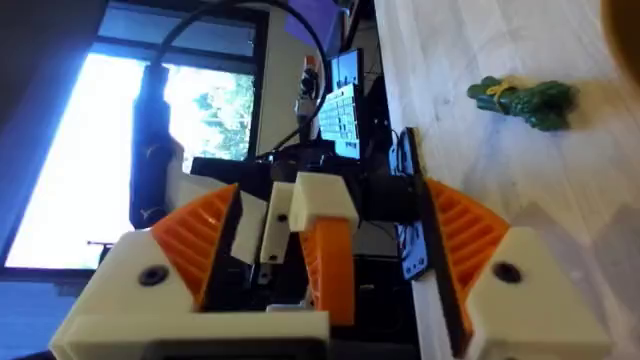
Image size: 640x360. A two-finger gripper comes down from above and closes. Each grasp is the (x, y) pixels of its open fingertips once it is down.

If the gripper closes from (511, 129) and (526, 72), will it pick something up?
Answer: Yes

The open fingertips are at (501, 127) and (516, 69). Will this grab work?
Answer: Yes

